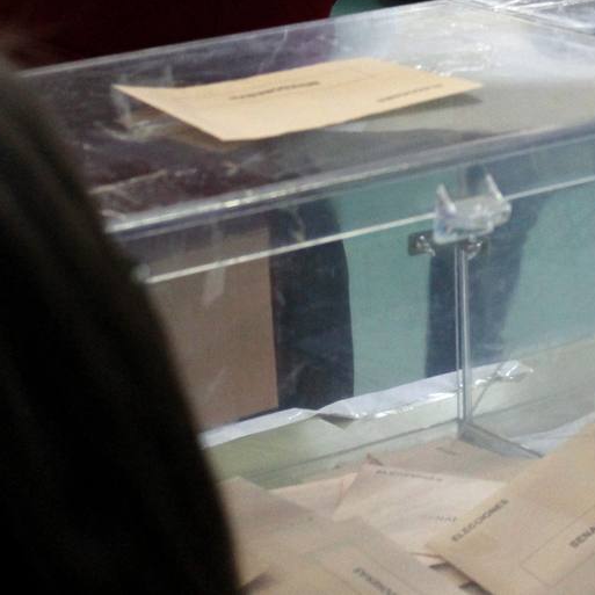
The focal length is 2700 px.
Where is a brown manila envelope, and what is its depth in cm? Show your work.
Position in the image: (299, 96)
Edges: (124, 93), (474, 84)
Size in pixels = sqrt((474 - 124)^2 + (93 - 84)^2) = 350 px
True size ≈ 21.3 cm
Depth = focal length * true size / size in pixels = 2700 * 21.3 / 350 = 164.3 cm
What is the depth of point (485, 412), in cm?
173.6
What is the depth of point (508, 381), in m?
1.715
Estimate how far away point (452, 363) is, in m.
1.728
